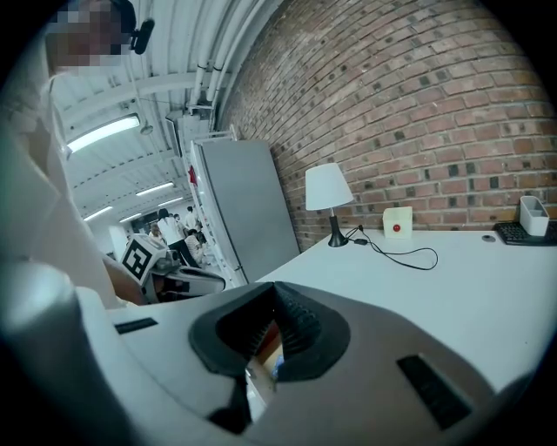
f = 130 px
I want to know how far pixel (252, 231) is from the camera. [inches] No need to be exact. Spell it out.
thirty-four inches

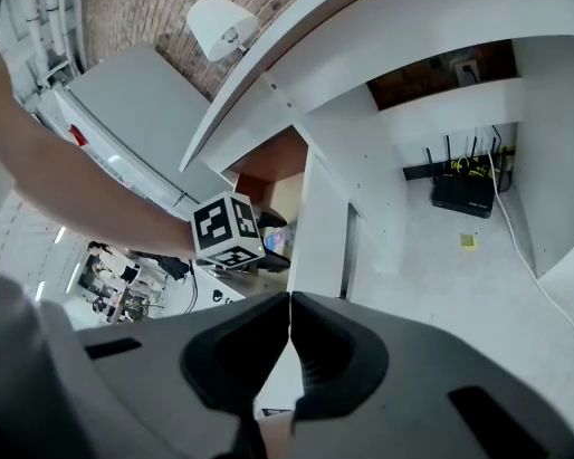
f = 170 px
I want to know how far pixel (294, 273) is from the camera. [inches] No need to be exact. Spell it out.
nine inches

